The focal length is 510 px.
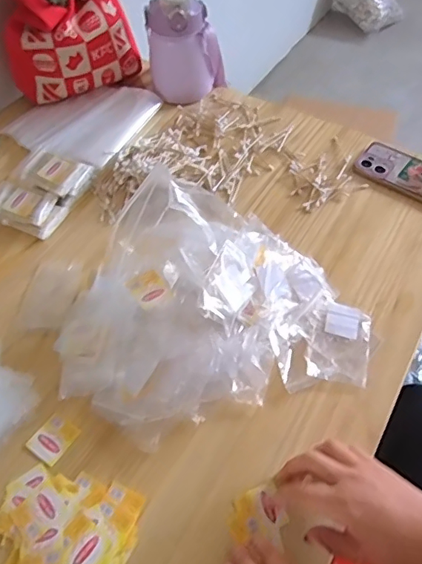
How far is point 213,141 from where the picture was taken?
80.6 centimetres

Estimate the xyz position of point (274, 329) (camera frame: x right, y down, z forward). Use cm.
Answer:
(7.3, 5.3, 59.4)

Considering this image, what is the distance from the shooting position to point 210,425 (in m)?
0.56

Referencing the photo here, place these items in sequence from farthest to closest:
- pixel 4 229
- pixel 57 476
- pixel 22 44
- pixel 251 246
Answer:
pixel 22 44, pixel 4 229, pixel 251 246, pixel 57 476

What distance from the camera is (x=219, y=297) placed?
56.0cm

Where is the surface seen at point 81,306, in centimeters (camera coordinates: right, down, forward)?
(-15.8, 2.9, 64.6)

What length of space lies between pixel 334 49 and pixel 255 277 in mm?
1896

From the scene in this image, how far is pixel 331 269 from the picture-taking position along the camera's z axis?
661 millimetres

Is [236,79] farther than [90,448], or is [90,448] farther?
[236,79]

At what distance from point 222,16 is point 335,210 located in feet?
4.57

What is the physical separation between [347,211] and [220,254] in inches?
9.57

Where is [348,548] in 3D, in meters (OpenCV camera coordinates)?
(0.116, 0.221, 0.451)

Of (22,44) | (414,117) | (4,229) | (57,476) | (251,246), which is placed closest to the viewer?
(57,476)

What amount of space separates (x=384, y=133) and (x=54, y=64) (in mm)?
1214

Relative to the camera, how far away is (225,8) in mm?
1787

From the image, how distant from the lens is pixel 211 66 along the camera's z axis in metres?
0.85

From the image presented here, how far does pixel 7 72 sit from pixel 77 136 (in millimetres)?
177

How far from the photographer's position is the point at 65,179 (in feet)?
2.35

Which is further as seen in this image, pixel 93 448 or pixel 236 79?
pixel 236 79

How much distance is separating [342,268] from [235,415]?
0.784ft

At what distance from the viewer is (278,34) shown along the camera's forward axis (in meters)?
1.82

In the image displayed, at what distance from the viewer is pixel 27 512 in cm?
52.2

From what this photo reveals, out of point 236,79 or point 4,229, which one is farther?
point 236,79
